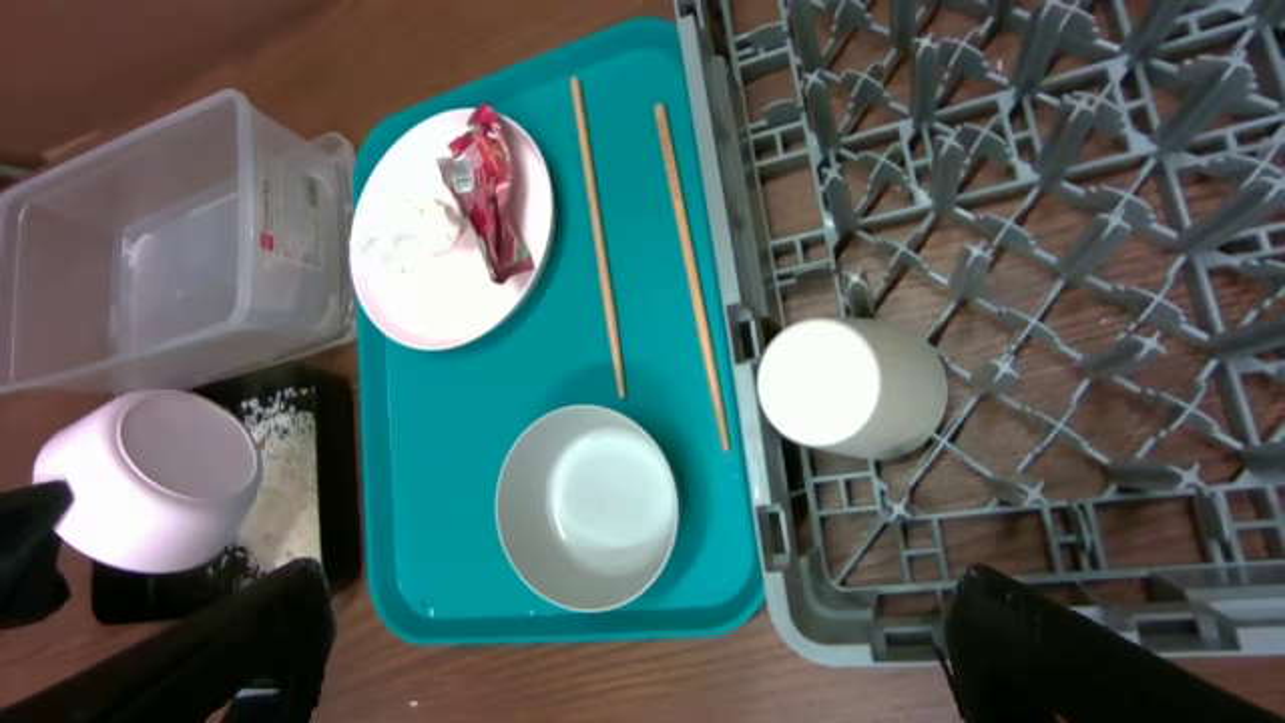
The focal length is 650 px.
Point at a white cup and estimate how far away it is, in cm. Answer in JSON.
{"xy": [850, 372], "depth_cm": 27.7}
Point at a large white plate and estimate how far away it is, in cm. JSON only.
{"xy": [438, 308], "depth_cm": 49.7}
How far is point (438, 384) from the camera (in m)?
0.494
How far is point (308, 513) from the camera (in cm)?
52.3
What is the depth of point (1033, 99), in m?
0.349
